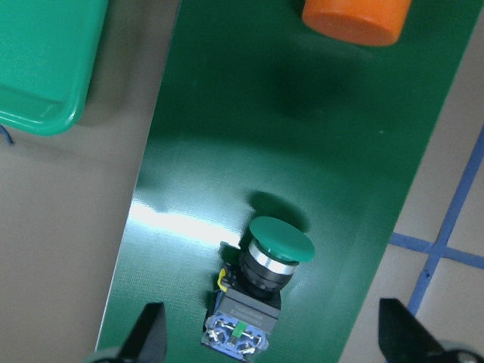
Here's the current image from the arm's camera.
Give me the fingertip distance to the green-capped button located at (281, 240). Answer in meters. No need to be exact. 0.04 m
